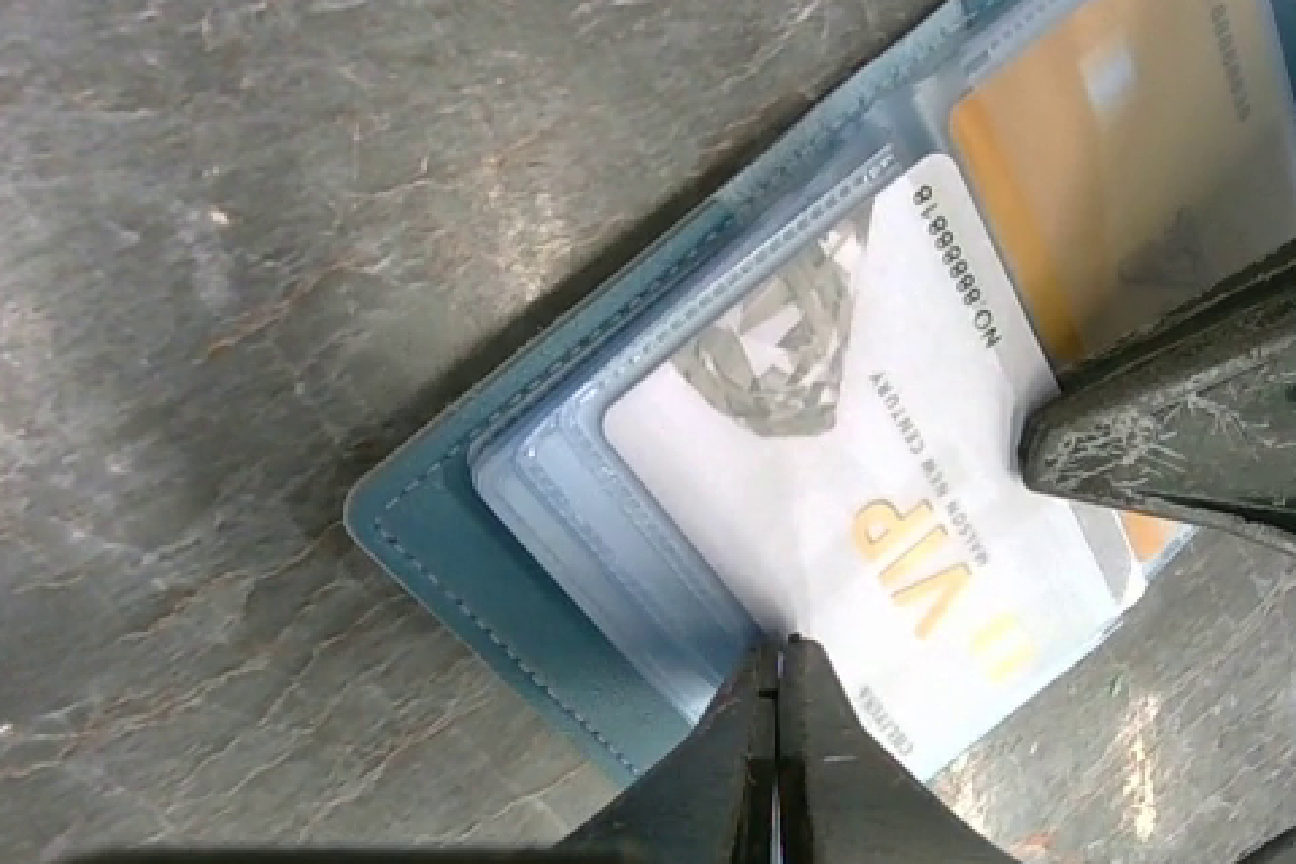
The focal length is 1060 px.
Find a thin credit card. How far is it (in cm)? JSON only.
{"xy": [824, 438], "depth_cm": 14.2}
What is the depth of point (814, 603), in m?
0.152
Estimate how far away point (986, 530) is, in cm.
15.8
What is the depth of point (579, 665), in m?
0.142
